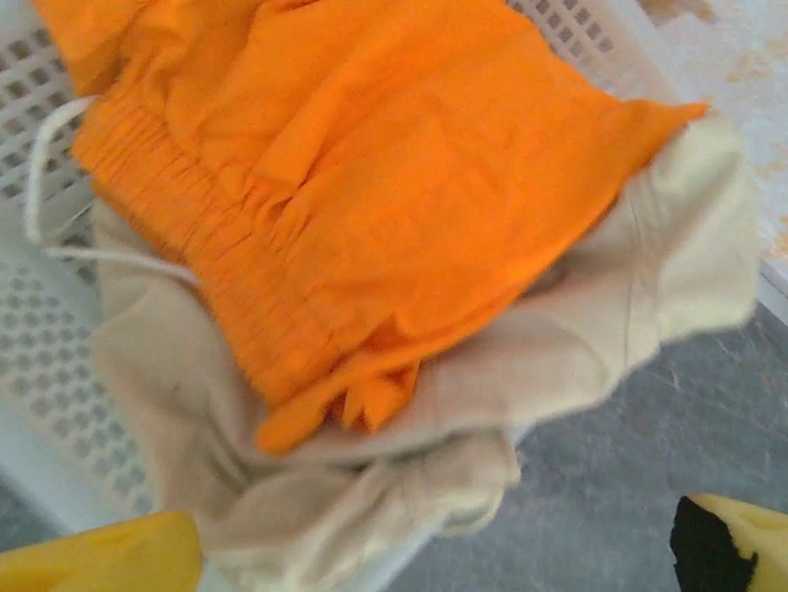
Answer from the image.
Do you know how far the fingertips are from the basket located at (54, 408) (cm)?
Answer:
17.6 cm.
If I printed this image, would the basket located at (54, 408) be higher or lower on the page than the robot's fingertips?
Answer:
Higher.
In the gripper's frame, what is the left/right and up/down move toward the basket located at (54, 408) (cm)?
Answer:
14.3 cm to the left, then 4.2 cm down.
